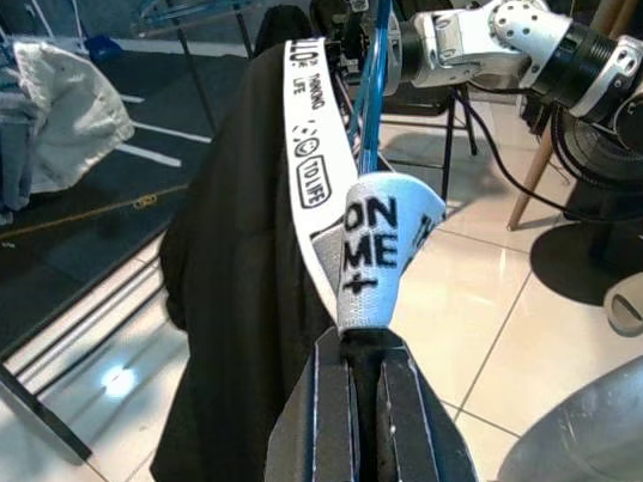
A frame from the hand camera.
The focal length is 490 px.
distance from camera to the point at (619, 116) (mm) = 359
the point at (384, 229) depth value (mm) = 90
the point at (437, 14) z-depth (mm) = 367
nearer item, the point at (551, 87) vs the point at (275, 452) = point at (275, 452)
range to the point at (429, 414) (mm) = 73
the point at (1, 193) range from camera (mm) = 873
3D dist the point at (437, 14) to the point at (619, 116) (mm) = 154
